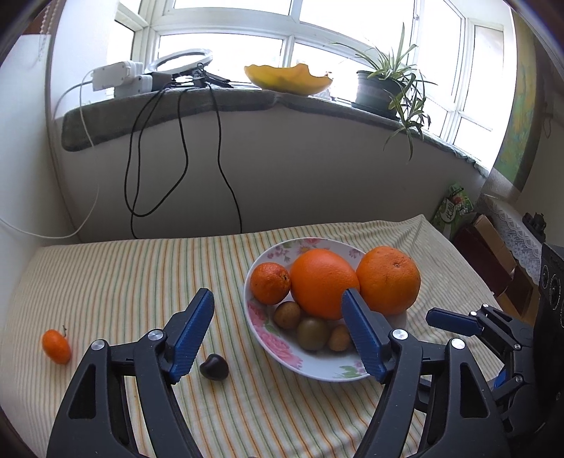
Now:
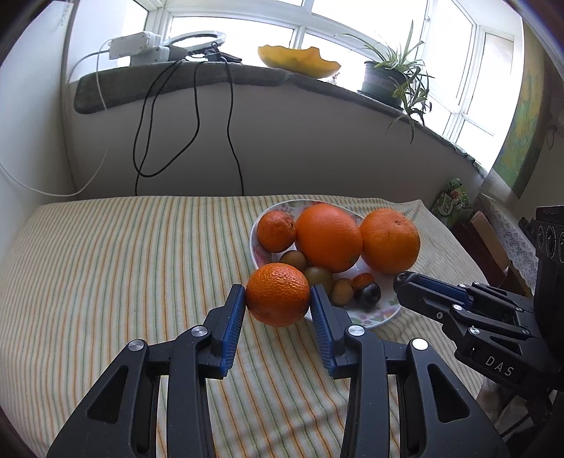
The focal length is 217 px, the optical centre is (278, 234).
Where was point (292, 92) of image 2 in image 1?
[282, 114]
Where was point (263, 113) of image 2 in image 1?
[253, 140]
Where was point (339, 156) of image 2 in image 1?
[336, 177]
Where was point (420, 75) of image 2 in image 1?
[415, 81]
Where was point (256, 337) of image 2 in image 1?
[256, 388]
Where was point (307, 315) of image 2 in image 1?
[302, 372]
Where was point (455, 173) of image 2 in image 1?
[456, 177]
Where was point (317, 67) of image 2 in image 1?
[307, 84]
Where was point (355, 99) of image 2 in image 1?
[349, 115]
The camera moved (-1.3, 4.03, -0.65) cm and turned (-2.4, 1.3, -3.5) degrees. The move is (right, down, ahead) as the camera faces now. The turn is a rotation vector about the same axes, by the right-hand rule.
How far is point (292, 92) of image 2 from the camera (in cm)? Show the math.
Same point in image 1: (282, 114)
Lens distortion: too large to triangulate
Depth by eye ≈ 35.3 cm
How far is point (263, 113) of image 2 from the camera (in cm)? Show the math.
Same point in image 1: (253, 140)
Lens distortion: too large to triangulate
Depth by eye ≈ 37.0 cm
